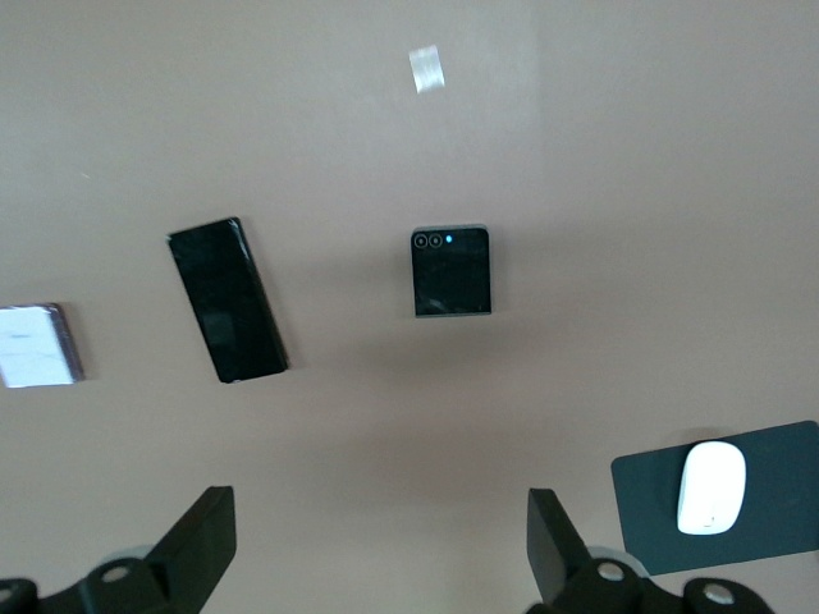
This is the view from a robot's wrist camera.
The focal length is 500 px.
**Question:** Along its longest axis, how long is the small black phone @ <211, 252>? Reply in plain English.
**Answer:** 156 millimeters.

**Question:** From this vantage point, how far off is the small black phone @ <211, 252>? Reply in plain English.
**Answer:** Estimated at 467 millimeters.

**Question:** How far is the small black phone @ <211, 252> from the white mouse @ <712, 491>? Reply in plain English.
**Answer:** It comes to 549 millimeters.

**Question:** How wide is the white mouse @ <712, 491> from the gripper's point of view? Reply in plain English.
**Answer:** Around 61 millimeters, I'd say.

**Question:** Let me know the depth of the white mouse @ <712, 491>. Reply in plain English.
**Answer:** The camera is 498 millimeters from the white mouse @ <712, 491>.

